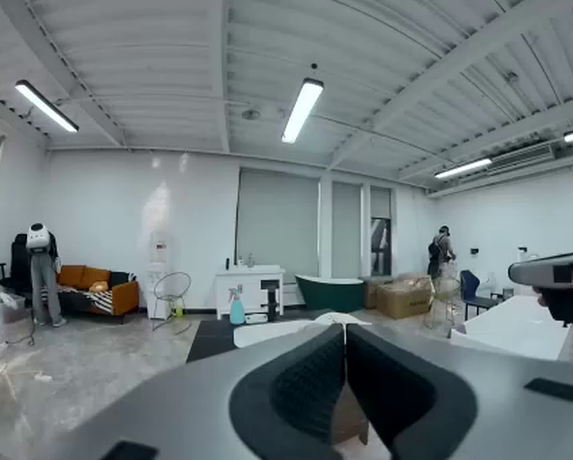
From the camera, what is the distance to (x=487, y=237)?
2.970m

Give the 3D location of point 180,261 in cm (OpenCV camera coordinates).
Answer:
(-173.6, 50.7, 328.3)

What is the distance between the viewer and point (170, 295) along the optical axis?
3049mm

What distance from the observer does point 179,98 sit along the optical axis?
2.223 m

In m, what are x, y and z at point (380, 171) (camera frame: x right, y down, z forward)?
(1.936, -1.265, 3.867)

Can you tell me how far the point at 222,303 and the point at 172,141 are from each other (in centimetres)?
270.3

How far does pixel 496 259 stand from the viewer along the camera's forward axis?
2724mm

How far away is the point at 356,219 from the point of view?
405.9 centimetres

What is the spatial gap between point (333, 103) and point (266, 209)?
214.3cm

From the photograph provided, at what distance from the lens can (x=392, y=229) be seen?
4.191m

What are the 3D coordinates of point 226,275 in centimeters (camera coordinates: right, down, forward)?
(-86.9, 64.0, 294.2)

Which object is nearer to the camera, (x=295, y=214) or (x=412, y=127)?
(x=412, y=127)

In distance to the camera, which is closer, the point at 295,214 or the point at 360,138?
the point at 360,138

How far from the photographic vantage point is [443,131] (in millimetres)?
2224

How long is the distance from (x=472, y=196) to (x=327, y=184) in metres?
3.376

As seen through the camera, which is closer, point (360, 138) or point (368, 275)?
point (360, 138)

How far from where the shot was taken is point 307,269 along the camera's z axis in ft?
12.485

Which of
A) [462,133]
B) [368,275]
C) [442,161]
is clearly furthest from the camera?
[368,275]

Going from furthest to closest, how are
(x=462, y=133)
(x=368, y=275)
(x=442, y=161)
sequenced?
(x=368, y=275)
(x=442, y=161)
(x=462, y=133)

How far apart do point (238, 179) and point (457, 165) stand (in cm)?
411.6

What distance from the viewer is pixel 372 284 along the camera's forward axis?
3.217m

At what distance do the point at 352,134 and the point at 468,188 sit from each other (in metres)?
3.186

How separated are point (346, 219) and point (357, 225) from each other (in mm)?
279
